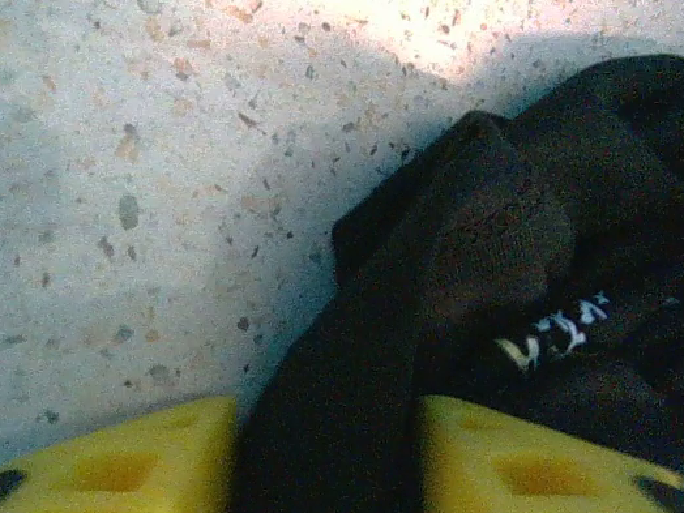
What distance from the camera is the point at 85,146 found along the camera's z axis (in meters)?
0.074

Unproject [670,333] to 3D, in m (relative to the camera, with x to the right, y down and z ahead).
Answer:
(0.079, 0.018, 0.125)

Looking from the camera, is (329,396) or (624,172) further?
(624,172)

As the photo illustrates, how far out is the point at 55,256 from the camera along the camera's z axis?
73 mm

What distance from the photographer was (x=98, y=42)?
73mm

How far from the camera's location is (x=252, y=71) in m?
0.089

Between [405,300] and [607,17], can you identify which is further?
[607,17]

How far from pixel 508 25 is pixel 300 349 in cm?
10.1

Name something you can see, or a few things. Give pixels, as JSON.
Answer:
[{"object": "t-shirt", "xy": [491, 248]}]

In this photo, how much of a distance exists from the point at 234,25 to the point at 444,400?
7.4cm

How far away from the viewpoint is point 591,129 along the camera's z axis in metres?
0.112

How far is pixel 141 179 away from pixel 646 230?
122 mm

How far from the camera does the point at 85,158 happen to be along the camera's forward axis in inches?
2.92

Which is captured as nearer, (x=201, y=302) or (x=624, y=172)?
(x=201, y=302)

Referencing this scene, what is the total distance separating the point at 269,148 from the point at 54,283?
43 mm

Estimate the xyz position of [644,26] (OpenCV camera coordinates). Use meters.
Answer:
(0.105, -0.080, 0.175)

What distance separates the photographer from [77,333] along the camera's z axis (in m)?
0.077

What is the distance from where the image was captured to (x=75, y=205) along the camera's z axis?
0.074m
